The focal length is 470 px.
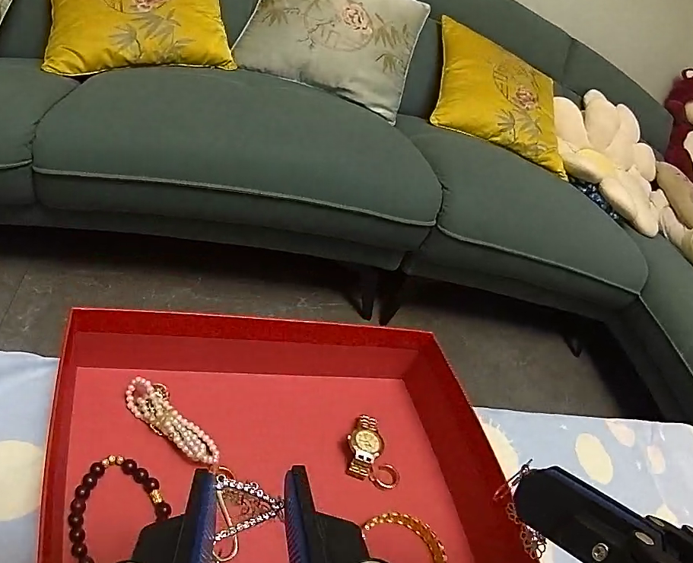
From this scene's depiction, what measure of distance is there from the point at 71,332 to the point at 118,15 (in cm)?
91.8

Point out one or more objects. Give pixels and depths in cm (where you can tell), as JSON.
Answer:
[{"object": "red tray", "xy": [252, 333], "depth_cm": 28.2}, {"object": "rhinestone chain", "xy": [259, 518]}]

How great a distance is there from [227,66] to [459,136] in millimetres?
560

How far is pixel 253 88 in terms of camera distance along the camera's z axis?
88.4 centimetres

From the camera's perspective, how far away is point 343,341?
31.0cm

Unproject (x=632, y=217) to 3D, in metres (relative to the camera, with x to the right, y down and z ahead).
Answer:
(0.858, -0.224, 1.216)

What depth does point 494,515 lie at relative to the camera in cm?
24.3

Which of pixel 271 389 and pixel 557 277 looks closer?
pixel 271 389

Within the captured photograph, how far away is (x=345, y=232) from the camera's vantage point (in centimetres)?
82.6

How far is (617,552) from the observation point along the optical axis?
9.8 centimetres

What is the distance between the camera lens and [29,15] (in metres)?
0.83

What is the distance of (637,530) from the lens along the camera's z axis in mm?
102

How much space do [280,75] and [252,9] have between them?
0.721 feet

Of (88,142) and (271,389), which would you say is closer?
(271,389)

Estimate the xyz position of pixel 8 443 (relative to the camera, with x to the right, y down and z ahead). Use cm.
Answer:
(-18.2, 8.3, 19.6)

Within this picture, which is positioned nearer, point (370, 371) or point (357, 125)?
point (370, 371)

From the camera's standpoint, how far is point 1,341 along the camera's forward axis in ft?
2.19

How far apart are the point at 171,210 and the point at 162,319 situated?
51.3cm
